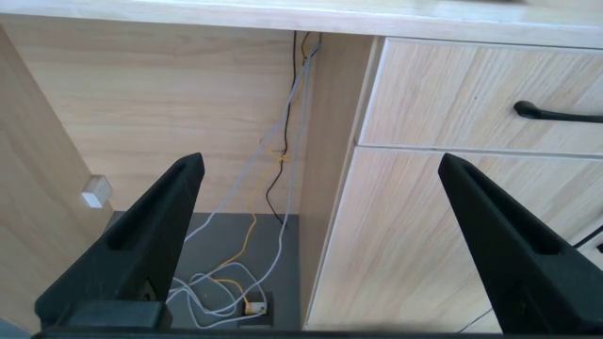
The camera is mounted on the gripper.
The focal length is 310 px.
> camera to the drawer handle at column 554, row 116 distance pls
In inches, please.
Approximately 11.9 in
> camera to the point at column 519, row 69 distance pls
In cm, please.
Approximately 28.0 cm
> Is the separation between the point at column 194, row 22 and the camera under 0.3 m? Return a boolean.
True
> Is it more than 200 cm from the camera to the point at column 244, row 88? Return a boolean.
False
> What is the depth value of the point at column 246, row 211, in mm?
Approximately 1269 mm
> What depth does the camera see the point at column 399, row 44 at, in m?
Approximately 0.260 m
